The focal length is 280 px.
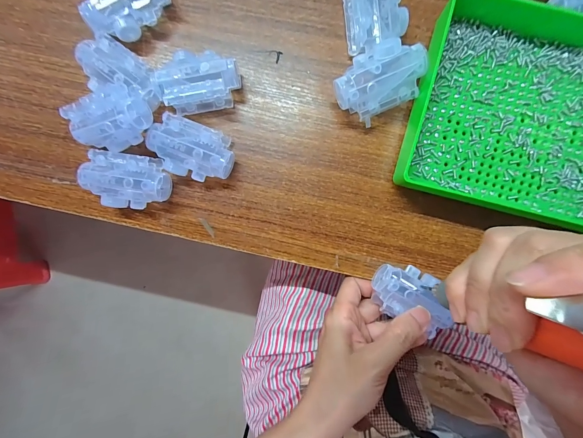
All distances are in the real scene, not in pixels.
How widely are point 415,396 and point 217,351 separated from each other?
2.505 ft

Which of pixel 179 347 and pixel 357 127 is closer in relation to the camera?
pixel 357 127

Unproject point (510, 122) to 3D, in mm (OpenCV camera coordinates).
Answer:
(179, -79, 228)

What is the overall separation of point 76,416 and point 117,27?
1.37 m

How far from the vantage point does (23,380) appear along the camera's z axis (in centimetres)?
100.1

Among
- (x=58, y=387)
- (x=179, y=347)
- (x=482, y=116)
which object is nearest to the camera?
(x=482, y=116)

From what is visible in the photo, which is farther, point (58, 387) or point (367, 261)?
point (58, 387)

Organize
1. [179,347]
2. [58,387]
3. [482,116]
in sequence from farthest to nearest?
[58,387]
[179,347]
[482,116]

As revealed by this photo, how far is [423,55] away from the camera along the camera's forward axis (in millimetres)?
210

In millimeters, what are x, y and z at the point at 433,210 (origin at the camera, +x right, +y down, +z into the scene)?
(126, -7, 247)

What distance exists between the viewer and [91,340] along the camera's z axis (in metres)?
1.06

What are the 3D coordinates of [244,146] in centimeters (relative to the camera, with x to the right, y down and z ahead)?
(-4.2, -6.5, 25.0)

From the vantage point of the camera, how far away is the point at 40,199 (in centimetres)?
25.3

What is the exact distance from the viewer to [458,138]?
232mm

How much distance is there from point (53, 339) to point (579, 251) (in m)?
1.44

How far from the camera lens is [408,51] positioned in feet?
0.69

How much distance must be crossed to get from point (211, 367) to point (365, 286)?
2.809 feet

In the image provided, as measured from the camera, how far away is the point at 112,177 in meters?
0.23

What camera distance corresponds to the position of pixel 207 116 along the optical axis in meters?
0.25

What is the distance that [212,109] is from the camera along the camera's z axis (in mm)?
246

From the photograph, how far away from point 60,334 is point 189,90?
126.8cm

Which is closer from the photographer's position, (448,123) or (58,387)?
(448,123)

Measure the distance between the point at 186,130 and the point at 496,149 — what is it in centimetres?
25.5
